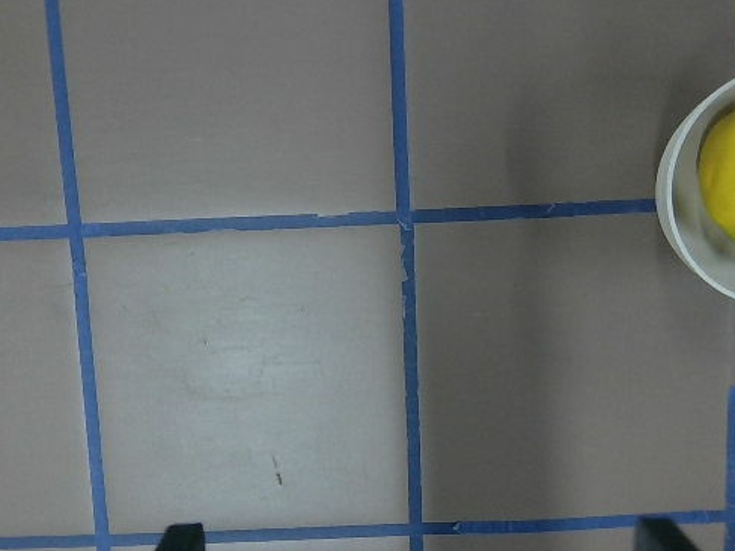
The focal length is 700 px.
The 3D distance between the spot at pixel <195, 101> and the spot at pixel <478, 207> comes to 21 cm.
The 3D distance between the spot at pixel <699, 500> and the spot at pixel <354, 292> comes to 31 cm.
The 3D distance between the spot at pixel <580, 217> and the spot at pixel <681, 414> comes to 17 cm.
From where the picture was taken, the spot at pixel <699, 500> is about 53 cm away.
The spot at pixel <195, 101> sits 49 cm from the camera.
